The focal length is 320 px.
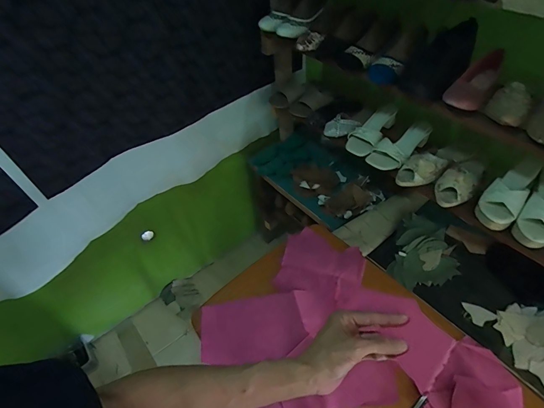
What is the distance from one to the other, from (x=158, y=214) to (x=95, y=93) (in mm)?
552

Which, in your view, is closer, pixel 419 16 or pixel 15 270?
pixel 419 16

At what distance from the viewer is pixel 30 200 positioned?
3.043 feet

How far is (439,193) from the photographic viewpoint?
814mm

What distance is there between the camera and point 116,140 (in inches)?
38.81

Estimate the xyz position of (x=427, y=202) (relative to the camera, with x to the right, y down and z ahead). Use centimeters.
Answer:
(54.0, -0.7, 110.2)

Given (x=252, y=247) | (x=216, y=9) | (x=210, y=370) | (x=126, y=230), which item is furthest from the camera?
(x=252, y=247)

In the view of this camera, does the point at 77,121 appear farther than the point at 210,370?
Yes

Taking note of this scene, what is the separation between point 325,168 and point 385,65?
535 millimetres

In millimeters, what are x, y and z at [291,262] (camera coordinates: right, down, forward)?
(54, 161, 872)

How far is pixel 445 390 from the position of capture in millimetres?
671

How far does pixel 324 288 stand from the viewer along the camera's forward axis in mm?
825

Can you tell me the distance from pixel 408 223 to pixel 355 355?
2.286 feet

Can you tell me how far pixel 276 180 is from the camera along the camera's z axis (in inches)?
50.08

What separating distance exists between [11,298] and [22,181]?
0.41 meters

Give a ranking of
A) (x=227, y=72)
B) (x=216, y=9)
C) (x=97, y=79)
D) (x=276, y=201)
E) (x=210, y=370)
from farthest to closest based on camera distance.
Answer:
(x=276, y=201) > (x=227, y=72) > (x=216, y=9) > (x=97, y=79) > (x=210, y=370)

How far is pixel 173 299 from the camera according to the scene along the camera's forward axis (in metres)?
1.62

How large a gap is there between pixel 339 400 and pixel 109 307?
1.19 meters

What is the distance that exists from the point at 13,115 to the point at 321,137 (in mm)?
1016

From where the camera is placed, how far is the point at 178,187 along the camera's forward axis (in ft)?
4.12

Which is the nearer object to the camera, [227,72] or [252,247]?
[227,72]

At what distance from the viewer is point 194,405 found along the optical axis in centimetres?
38.8

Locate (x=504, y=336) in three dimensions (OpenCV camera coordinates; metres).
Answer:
(0.605, 0.344, 0.825)
